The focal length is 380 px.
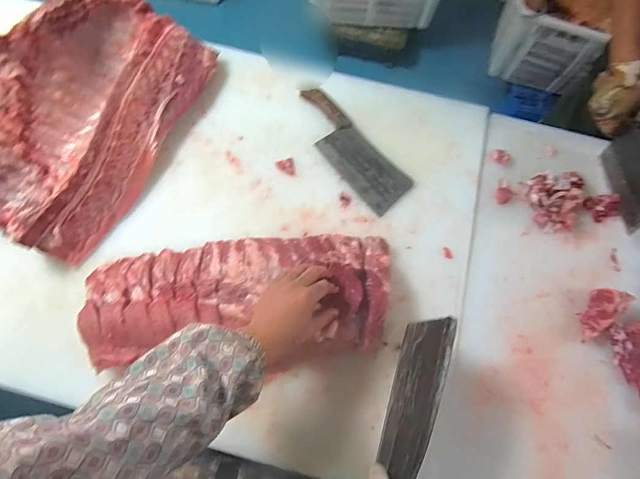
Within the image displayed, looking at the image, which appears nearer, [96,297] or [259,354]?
[259,354]

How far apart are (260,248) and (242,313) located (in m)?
0.127

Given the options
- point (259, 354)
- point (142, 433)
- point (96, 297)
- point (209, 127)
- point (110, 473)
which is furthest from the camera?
point (209, 127)

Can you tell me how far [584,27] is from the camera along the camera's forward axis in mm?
1462

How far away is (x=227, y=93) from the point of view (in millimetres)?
841

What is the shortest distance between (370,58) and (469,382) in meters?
1.746

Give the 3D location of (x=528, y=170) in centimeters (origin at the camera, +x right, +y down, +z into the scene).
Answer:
(45.1, -15.0, 81.1)

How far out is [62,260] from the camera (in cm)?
69.8

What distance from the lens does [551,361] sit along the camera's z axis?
0.656 metres

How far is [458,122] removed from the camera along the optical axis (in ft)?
2.752

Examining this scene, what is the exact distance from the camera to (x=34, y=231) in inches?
25.99

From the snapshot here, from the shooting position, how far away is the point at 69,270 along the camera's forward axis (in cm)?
70.6

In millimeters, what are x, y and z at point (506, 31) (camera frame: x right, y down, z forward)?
(812, -906, 1629)

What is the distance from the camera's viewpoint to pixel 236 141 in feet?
2.660

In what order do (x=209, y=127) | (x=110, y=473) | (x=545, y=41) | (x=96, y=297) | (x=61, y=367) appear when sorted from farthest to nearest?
(x=545, y=41), (x=209, y=127), (x=61, y=367), (x=96, y=297), (x=110, y=473)

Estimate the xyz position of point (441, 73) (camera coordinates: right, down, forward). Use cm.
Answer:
(64.9, -88.4, 200.3)

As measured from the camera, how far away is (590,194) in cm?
79.3

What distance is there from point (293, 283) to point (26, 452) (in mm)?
346

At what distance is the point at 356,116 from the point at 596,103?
1.623 ft

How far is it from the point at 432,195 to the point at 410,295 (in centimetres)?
22.0

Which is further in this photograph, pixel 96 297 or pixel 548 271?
pixel 548 271

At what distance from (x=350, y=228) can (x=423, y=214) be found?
153 millimetres

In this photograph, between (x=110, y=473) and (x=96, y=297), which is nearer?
(x=110, y=473)
